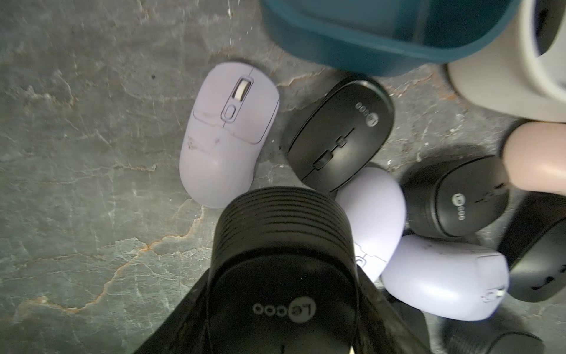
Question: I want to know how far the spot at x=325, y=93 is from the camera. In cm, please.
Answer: It's about 17.5 centimeters away.

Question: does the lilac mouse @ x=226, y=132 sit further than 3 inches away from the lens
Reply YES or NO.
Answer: YES.

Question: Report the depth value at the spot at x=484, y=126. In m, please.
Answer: Looks like 0.186 meters.

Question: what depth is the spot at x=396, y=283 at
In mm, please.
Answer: The spot at x=396, y=283 sits about 171 millimeters away.

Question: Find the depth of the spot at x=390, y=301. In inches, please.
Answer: The depth is 7.4 inches.

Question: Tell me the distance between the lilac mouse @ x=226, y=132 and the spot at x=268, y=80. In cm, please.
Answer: Around 5.2 centimeters, point to point.

